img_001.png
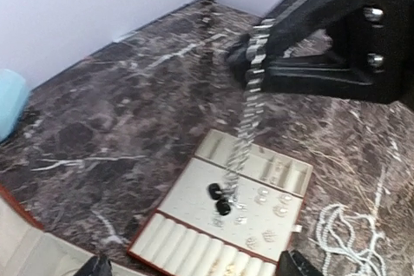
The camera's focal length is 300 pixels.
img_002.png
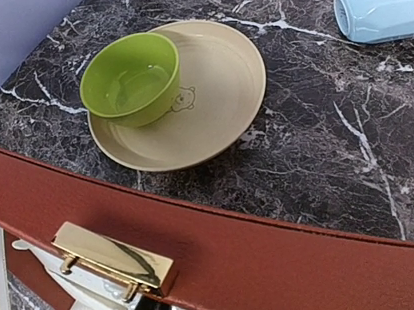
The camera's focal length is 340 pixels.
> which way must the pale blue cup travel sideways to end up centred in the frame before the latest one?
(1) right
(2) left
(1) right
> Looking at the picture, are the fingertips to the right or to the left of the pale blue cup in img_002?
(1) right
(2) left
(2) left
